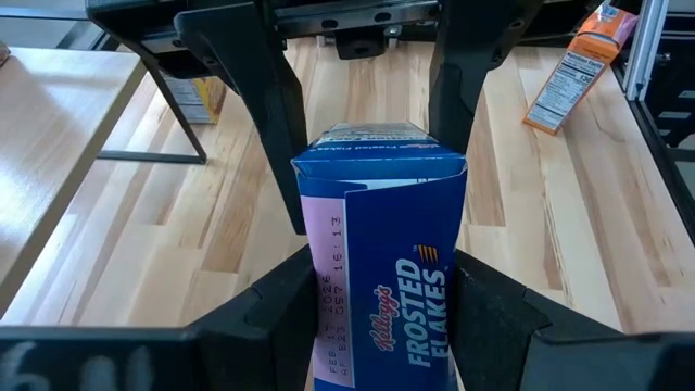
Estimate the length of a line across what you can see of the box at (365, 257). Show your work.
Physical size ~ 3.4 cm
Opposite edges: (313, 257), (454, 257)
Apparent size = 454 - 313 = 141 px
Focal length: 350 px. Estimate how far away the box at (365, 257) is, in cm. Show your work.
Distance from the camera = focal length * physical size / apparent size = 350 * 3.4 / 141 = 8.4 cm
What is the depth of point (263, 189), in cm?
39.4
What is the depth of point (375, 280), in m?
0.084
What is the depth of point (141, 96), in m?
0.474
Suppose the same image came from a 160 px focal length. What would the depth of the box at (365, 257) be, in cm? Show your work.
Distance from the camera = focal length * physical size / apparent size = 160 * 3.4 / 141 = 3.9 cm
